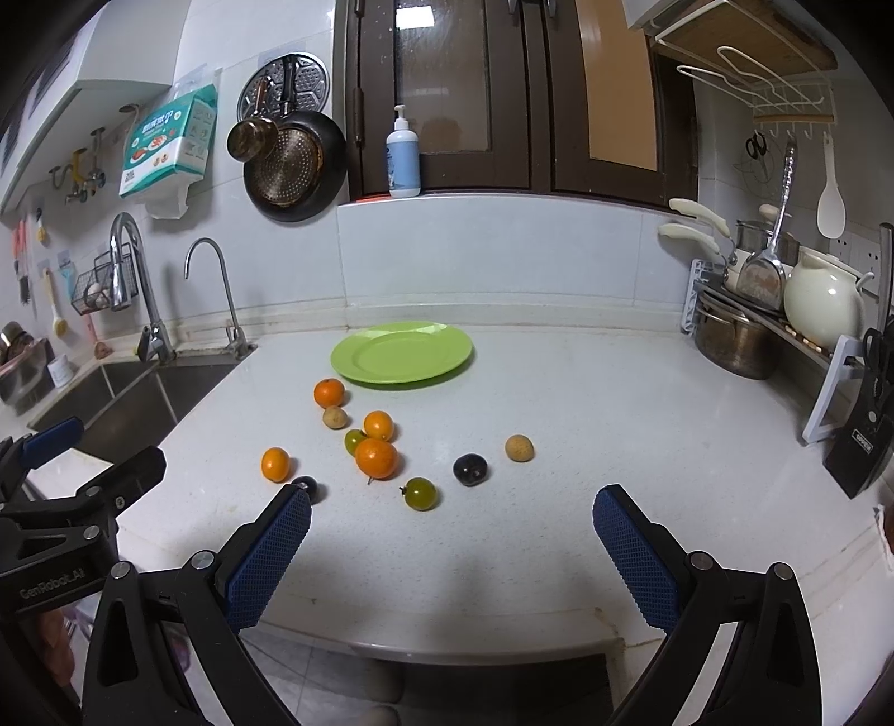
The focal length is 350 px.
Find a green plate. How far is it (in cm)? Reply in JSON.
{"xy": [395, 351], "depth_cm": 55.1}
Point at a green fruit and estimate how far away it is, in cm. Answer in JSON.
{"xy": [420, 492], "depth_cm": 27.3}
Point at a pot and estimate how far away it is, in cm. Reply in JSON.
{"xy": [731, 339], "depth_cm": 45.4}
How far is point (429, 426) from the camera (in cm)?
38.7
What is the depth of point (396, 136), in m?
0.494
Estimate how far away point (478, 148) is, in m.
0.566
